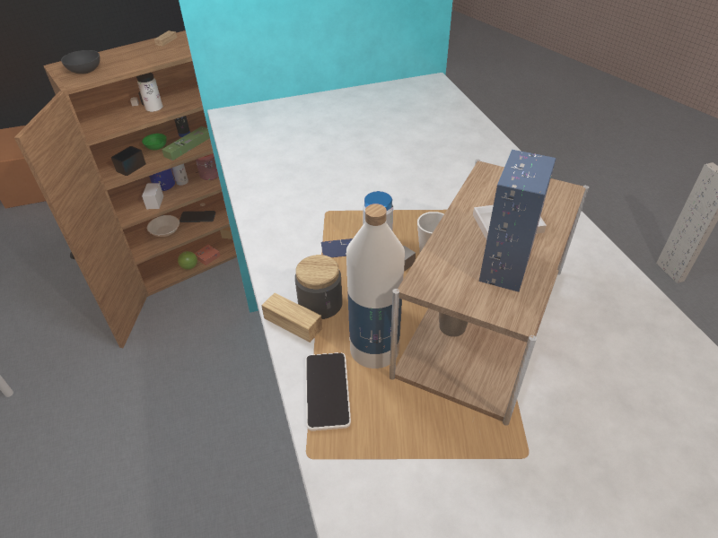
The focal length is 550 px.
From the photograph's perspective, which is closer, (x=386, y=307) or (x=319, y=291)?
(x=386, y=307)

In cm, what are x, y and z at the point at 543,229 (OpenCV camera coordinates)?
(29.4, -6.4, 88.4)

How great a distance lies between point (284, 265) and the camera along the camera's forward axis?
3.785 ft

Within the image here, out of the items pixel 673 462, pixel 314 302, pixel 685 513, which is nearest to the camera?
pixel 685 513

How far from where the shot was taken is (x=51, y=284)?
2401 mm

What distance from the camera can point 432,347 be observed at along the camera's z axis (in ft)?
3.207

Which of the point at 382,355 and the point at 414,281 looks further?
the point at 382,355

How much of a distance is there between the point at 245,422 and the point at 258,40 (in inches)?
48.14

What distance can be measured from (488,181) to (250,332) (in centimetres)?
142.6

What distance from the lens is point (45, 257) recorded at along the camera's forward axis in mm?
2527

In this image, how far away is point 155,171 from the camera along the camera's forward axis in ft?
6.683

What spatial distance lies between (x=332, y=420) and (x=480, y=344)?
0.971ft

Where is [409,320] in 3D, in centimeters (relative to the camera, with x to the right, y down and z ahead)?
(9.5, 9.7, 104.0)

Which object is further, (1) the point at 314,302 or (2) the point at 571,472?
(1) the point at 314,302

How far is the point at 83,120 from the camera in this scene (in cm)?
193.6

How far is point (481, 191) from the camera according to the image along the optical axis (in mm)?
973

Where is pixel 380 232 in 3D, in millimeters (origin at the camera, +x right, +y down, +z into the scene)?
(30, -52, 786)

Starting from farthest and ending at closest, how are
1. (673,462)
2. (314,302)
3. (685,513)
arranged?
(314,302) → (673,462) → (685,513)

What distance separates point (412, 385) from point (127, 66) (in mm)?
1501

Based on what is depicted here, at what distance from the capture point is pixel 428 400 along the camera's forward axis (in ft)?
2.999

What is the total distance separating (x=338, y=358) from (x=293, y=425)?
143 millimetres

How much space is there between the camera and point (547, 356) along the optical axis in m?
0.976

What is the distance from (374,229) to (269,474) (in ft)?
4.106
